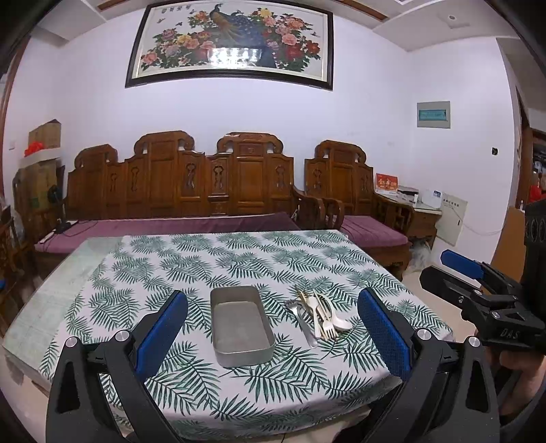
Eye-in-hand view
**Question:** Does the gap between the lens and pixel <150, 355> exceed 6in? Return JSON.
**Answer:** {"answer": false}

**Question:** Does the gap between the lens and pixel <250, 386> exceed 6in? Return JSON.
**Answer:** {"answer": true}

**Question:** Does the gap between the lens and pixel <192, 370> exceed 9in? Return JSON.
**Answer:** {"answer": true}

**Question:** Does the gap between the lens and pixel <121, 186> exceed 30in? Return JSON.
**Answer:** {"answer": true}

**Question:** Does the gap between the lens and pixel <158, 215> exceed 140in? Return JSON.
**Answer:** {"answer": false}

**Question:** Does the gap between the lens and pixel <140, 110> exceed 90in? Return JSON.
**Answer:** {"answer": false}

